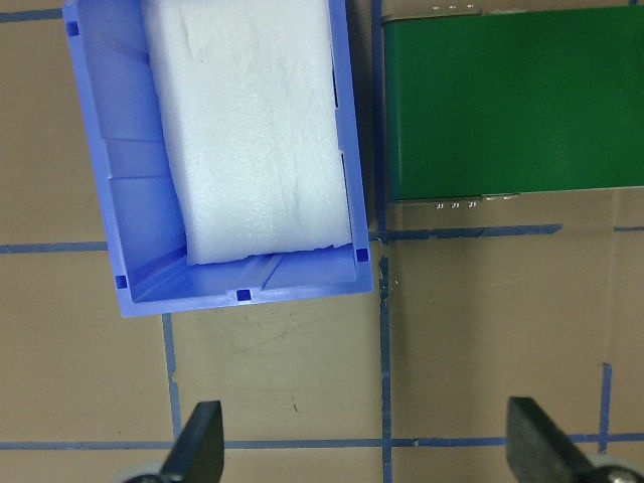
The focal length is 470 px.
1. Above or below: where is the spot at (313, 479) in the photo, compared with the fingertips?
below
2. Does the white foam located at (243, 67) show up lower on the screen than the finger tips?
no
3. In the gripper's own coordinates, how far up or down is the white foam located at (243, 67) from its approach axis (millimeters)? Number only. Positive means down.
-189
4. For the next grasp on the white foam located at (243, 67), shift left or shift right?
left
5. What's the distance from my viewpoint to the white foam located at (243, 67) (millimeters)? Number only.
437
